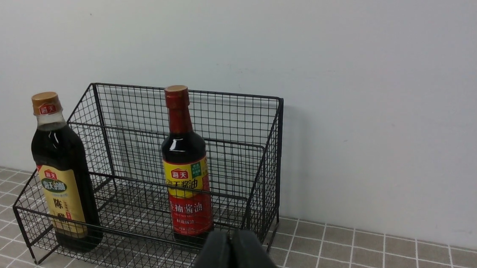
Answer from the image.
Whats the length of the slim bottle seen at (58, 145)
1. 25.3 cm
2. 39.6 cm
3. 62.0 cm
4. 16.2 cm
1
Let me know whether the slim bottle seen at (58, 145) exceeds 9 cm in width.
1. No
2. Yes
1
